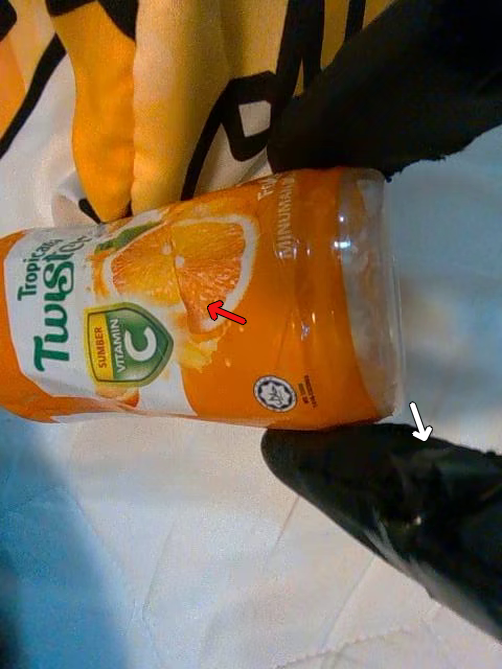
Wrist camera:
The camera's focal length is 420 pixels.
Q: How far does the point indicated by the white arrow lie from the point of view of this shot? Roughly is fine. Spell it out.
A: Seven centimetres
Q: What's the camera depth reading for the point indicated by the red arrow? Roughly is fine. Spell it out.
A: Eight centimetres
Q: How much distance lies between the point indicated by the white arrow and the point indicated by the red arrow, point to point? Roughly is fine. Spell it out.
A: Four centimetres
